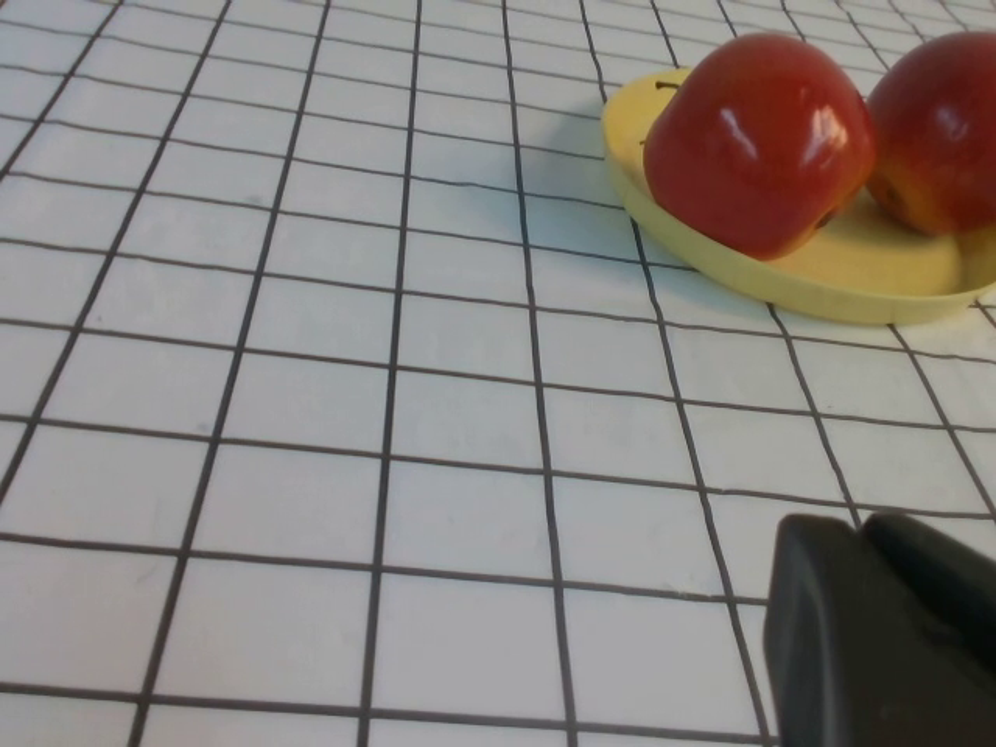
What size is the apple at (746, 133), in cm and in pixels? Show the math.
Actual size: about 7.3 cm
Opposite edges: (683, 84), (841, 206)
Apparent size = sqrt((841 - 683)^2 + (206 - 84)^2) = 200 px
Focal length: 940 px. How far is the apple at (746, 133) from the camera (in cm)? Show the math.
Depth = focal length * actual size / apparent size = 940 * 7.3 / 200 = 34.3 cm
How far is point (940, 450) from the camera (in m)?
0.315
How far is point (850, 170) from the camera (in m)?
0.339
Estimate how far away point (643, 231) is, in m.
0.388
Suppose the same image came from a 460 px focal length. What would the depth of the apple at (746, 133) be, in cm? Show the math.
Depth = focal length * actual size / apparent size = 460 * 7.3 / 200 = 16.8 cm
